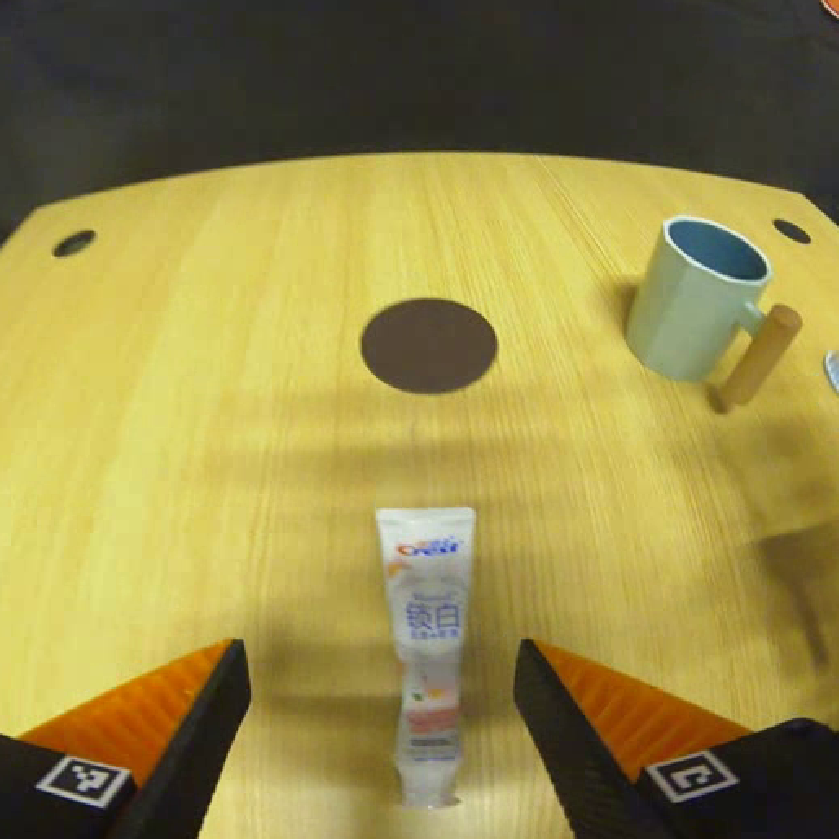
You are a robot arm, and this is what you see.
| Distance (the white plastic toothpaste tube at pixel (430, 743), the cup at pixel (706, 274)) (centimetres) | 28.6 |
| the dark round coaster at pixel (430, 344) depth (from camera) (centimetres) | 31.9 |
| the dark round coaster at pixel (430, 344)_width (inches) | 3.3 |
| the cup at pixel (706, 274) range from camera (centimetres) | 22.4 |
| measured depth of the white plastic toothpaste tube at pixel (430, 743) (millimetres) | 175 |
